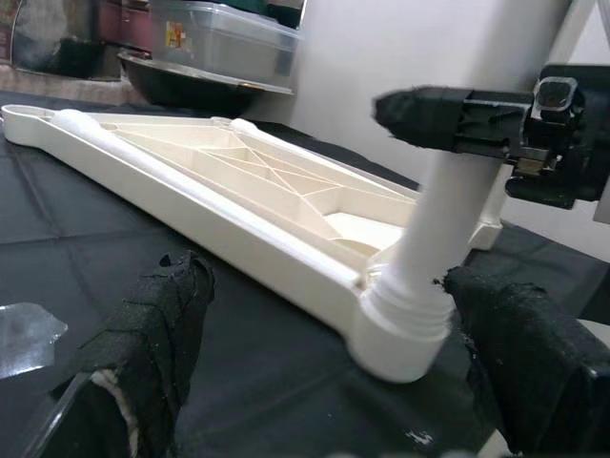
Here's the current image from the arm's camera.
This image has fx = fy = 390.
Q1. Camera distance of the point at <56, 137>? I need it in centimeters. Just the number.
A1. 42.3

Q2. In the actual world, the point at <106, 301> is how far from the point at <56, 137>? I need it in centimeters. Just the number.
A2. 27.3

Q3. The point at <266, 58> is how far from the camera? I need it in centimeters. Just the number.
A3. 89.2

Q4. Which one is farther, camera-wise: the point at <129, 213> or the point at <579, 170>?
A4. point at <129, 213>

Q5. What's the range from the camera to the point at <163, 171>? I need it in centimeters. Just the number.
A5. 35.9

Q6. Distance of the point at <72, 129> from the lens? I need it in centimeters. Just the number.
A6. 42.6

